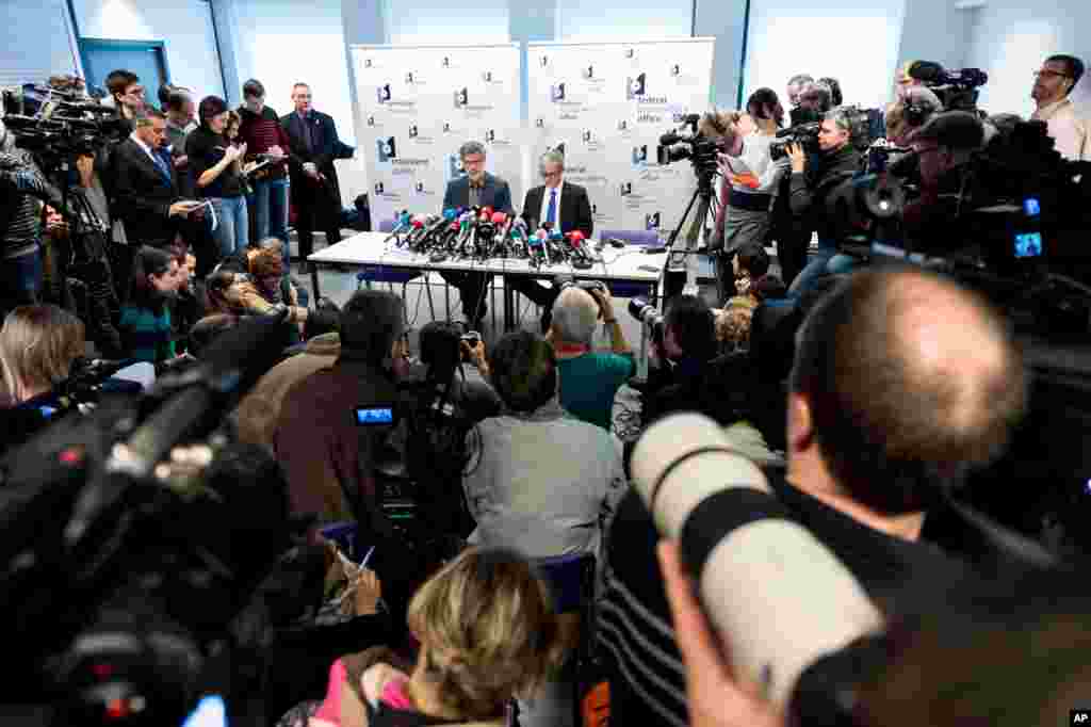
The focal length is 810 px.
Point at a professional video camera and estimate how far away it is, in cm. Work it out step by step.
Pixel: (950, 84)
Edge pixels: (909, 68), (979, 95)
Size in the image = √((979 − 909)² + (95 − 68)²) = 75 px
True size ≈ 41.4 cm
Distance from the camera = focal length × true size ÷ size in the image = 810 × 41.4 ÷ 75 = 447.1 cm
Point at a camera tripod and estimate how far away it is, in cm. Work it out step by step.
Pixel: (691, 232)
Edge pixels: (664, 302), (713, 171)
Size in the image = √((713 − 664)² + (302 − 171)²) = 140 px
True size ≈ 78.1 cm
Distance from the camera = focal length × true size ÷ size in the image = 810 × 78.1 ÷ 140 = 451.9 cm
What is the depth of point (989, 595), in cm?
105.8
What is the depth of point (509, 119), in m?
5.90
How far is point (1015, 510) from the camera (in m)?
1.44
